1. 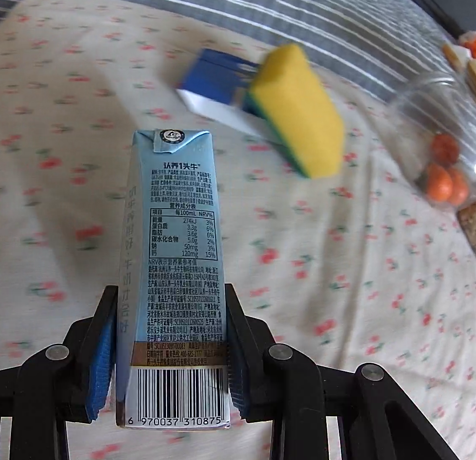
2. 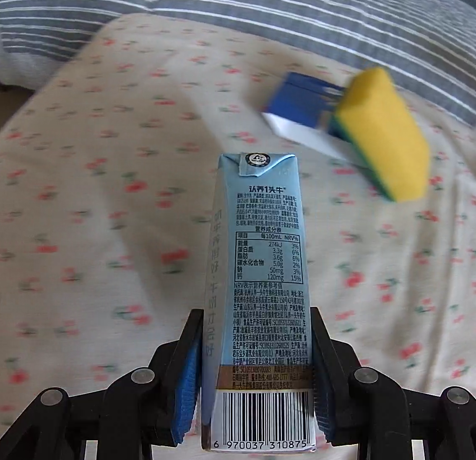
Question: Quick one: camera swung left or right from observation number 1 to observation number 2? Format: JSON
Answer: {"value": "left"}

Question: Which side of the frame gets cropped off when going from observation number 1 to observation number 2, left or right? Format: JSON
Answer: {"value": "right"}

